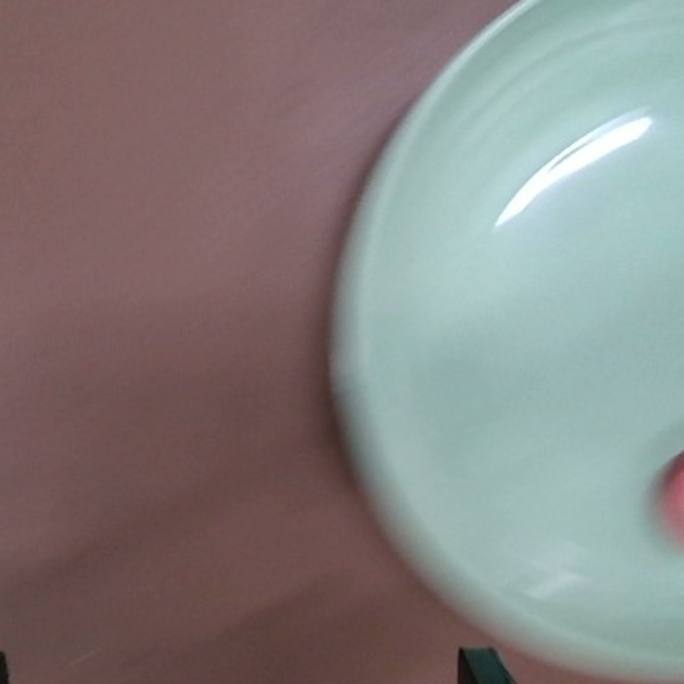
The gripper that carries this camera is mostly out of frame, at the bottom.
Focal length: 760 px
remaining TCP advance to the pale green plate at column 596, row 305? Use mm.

Roughly 63 mm.

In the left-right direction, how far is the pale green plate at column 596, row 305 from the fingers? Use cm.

Close to 10.1 cm to the right.

